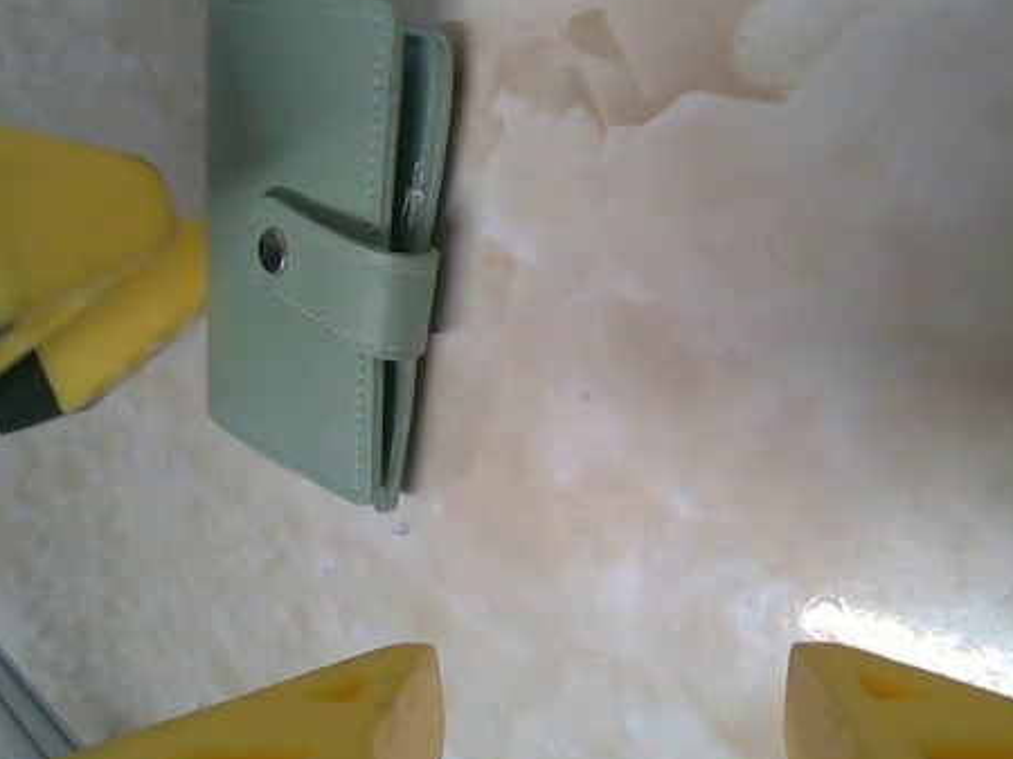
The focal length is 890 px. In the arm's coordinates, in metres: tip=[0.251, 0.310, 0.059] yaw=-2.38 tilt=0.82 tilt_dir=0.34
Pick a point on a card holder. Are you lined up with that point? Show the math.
Card holder: at (329, 104)
Spot straight below the gripper: (850, 558)
Gap right in the image ≈ -0.104 m
Gap up in the image ≈ 0.071 m
Image right, in the arm's axes = (cos(yaw), sin(yaw)) = (cos(-2.38), sin(-2.38)) = (-0.724, -0.690)
Image up, in the arm's axes = (-sin(yaw), cos(yaw)) = (0.690, -0.724)
Move = gap right · image right + gap up · image up = -0.104 · (-0.724, -0.690) + 0.071 · (0.690, -0.724) = (0.124, 0.020) m
Goal = tip + move = (0.251, 0.310) + (0.124, 0.020) = (0.375, 0.330) m
Length of the move = √(0.124² + 0.020²) = 0.126 m
Lined up (within 0.02 m)? 0.126 ≥ 0.02, so no
